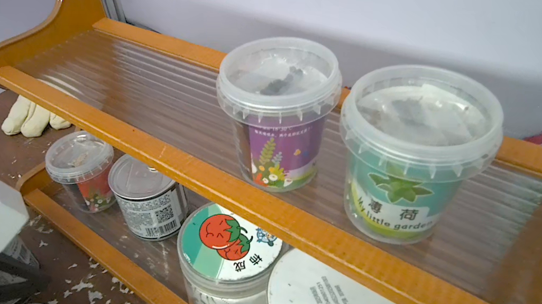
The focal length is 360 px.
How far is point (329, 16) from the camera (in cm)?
54.4
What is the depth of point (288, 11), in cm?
58.3
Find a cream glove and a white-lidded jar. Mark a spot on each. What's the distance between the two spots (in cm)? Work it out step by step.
Cream glove: at (27, 120), depth ≈ 56.5 cm
White-lidded jar: at (281, 81), depth ≈ 19.6 cm
Offset in the image plane ≈ 36.4 cm
Depth offset = 56.5 - 19.6 = 36.9 cm
Total distance = √(offset in the image plane² + depth offset²) = √(36.4² + 36.9²) = 51.8 cm
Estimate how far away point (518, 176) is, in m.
0.219
